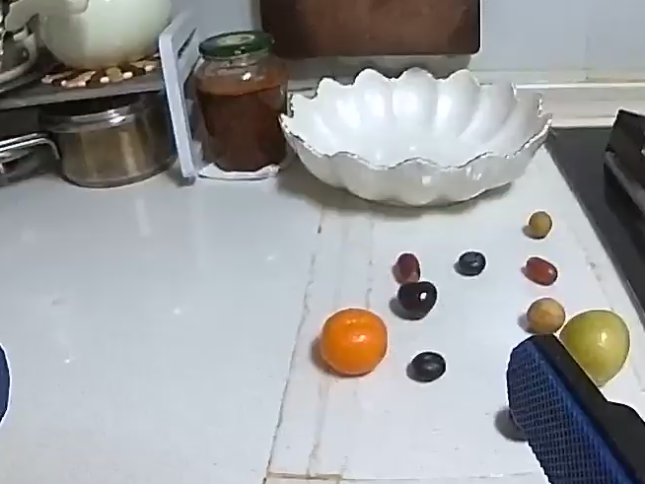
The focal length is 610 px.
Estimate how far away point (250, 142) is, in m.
0.66
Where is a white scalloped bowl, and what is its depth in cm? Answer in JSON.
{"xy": [414, 138], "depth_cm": 69.9}
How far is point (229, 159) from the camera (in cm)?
67.8
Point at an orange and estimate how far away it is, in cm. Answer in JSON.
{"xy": [354, 338], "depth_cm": 36.8}
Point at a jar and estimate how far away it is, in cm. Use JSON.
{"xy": [240, 80], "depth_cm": 63.7}
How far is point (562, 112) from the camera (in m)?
0.72
